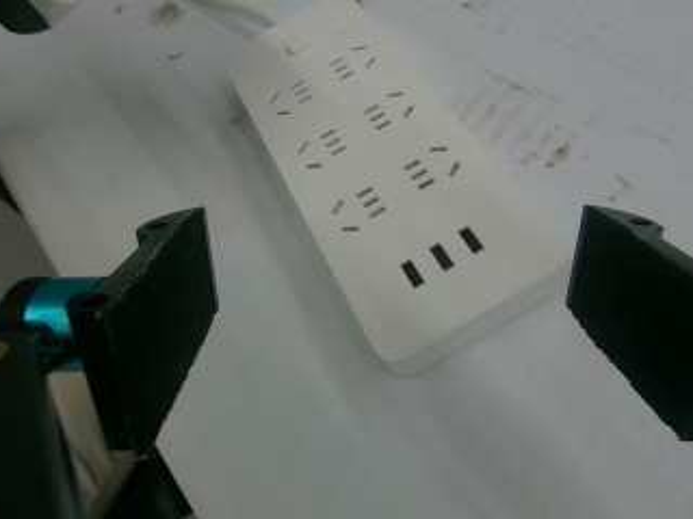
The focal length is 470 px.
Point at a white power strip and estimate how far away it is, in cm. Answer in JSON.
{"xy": [445, 256], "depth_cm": 19.5}
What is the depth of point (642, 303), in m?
0.087
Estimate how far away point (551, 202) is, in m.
0.225
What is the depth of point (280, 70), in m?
0.266
